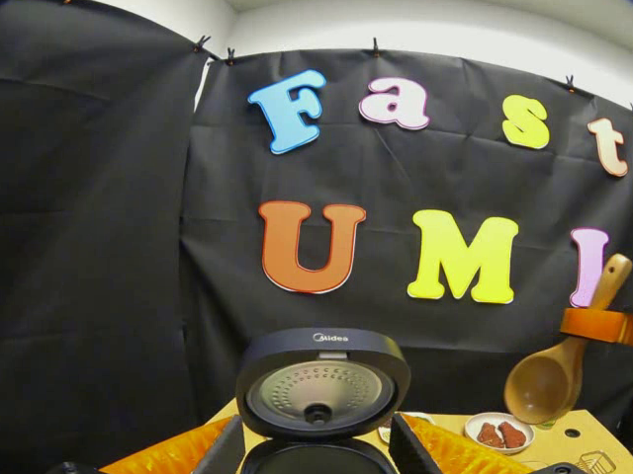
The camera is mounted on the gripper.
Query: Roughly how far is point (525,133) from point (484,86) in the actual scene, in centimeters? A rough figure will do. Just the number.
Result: 23
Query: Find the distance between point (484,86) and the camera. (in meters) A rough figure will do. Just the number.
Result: 0.85
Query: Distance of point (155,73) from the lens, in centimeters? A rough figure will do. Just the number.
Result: 77
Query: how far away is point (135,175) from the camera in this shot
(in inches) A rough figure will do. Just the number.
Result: 30
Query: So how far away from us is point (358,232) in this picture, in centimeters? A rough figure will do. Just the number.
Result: 89
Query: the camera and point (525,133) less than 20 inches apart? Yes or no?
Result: No.
